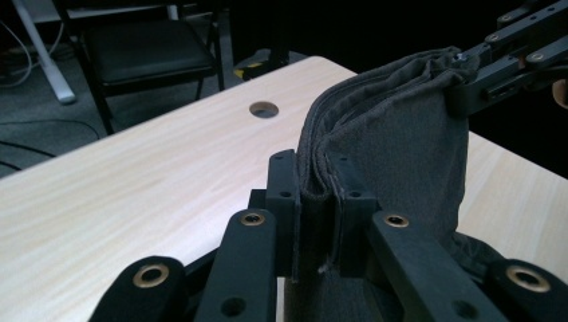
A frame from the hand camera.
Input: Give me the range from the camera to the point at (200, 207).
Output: ~13.4 in
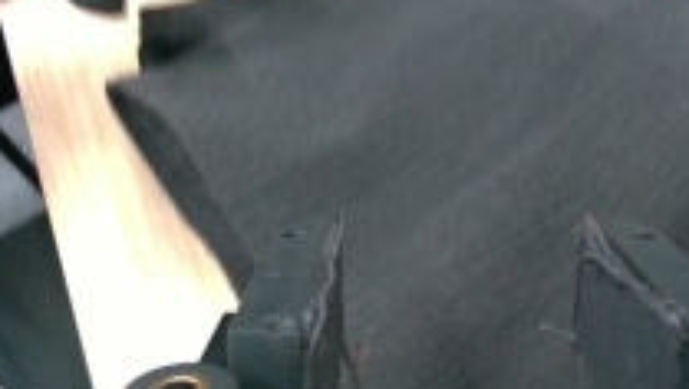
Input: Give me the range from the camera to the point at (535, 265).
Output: ~7.5 in
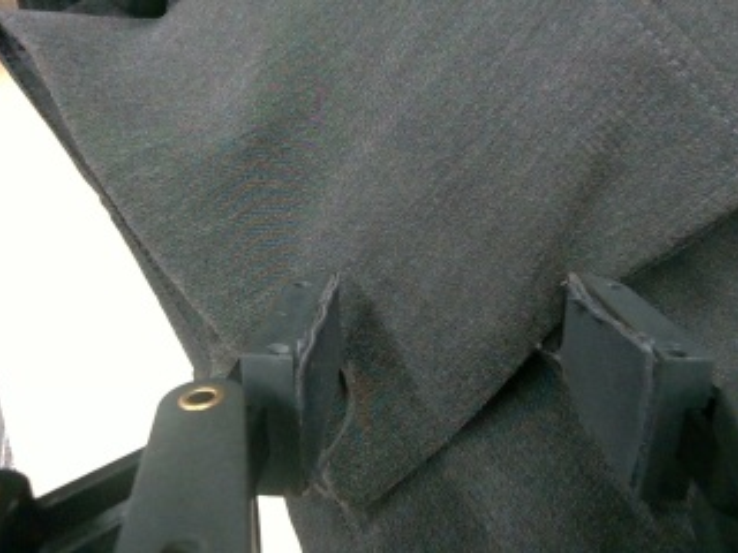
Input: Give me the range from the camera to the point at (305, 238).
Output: ~4.7 in
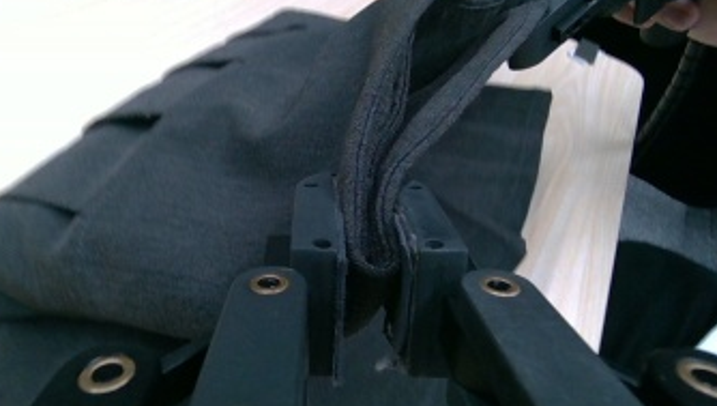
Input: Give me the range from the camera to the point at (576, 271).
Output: ~11.1 in
